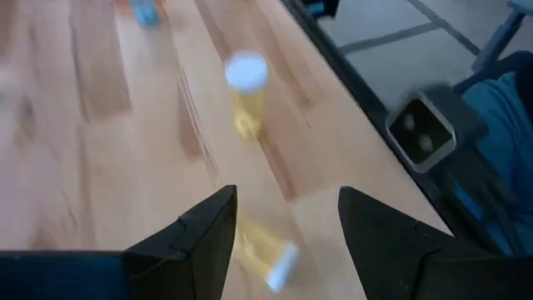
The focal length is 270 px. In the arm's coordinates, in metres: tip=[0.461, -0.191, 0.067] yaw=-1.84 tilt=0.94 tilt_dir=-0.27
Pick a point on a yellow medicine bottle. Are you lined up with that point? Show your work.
Yellow medicine bottle: pixel (260, 248)
Spot straight below the gripper: (284, 246)
Offset right in the image ≈ -0.016 m
Offset up in the image ≈ 0.000 m
Image right, in the arm's axes = (cos(yaw), sin(yaw)) = (cos(-1.84), sin(-1.84)) = (-0.266, -0.964)
Image up, in the arm's axes = (-sin(yaw), cos(yaw)) = (0.964, -0.266)
Move = offset right × image right + offset up × image up = -0.016 × (-0.266, -0.964) + 0.000 × (0.964, -0.266) = (0.004, 0.015) m
Goal = tip + move = (0.461, -0.191) + (0.004, 0.015) = (0.465, -0.176) m
Distance to move = √(0.004² + 0.015²) = 0.016 m
Lined up (within 0.02 m)? 0.016 < 0.02, so yes
